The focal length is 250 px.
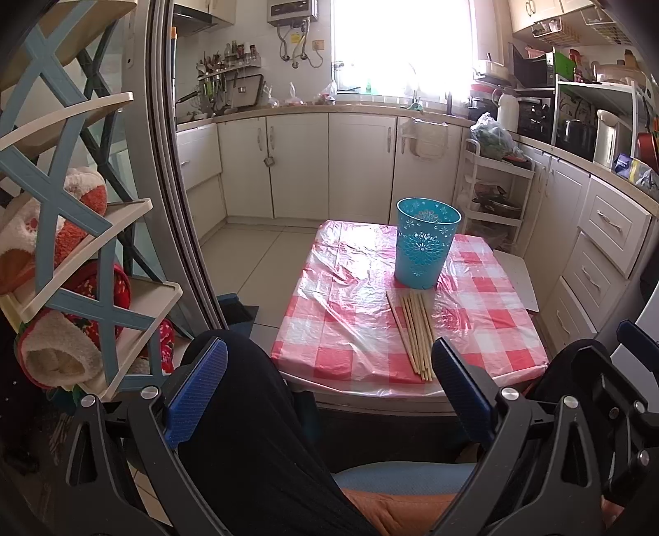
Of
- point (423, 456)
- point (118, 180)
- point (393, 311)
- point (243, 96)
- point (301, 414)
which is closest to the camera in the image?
point (118, 180)

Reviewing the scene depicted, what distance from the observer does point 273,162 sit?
1.410 meters

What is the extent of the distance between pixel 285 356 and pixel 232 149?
145.0 cm

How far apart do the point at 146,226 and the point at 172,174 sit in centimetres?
12.7

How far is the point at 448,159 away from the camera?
1199 millimetres

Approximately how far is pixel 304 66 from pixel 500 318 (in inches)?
77.28

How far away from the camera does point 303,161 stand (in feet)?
4.527

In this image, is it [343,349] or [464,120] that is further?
[464,120]

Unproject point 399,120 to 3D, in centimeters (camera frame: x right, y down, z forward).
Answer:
(38.2, -78.1, 114.8)

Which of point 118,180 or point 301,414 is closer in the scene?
point 118,180

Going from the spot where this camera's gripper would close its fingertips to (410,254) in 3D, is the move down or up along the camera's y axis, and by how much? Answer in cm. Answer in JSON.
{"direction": "up", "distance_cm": 6.1}

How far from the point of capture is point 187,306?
1.725ft

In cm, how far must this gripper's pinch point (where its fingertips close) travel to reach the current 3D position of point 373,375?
25.0

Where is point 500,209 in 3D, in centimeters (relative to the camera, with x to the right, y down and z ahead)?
(87.1, -29.3, 104.3)

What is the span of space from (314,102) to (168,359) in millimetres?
1639

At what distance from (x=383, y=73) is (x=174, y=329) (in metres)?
1.984

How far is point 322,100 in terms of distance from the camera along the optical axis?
4.582ft

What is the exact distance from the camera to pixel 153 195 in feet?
1.211

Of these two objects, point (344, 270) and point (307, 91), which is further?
point (307, 91)

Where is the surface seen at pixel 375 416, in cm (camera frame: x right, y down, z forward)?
(14.4, 45.0, 66.5)

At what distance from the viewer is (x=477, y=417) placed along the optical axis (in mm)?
63

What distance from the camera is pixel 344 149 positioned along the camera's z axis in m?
1.303

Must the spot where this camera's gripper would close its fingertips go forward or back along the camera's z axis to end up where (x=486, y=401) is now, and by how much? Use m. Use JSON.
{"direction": "back", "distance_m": 0.068}

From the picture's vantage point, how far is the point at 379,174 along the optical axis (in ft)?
4.415

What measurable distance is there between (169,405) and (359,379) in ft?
1.036

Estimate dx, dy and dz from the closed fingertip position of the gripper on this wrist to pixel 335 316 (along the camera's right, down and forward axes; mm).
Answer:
(13, 51, 313)

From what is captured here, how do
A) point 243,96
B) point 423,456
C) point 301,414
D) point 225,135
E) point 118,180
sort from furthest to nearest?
point 243,96 → point 225,135 → point 423,456 → point 301,414 → point 118,180
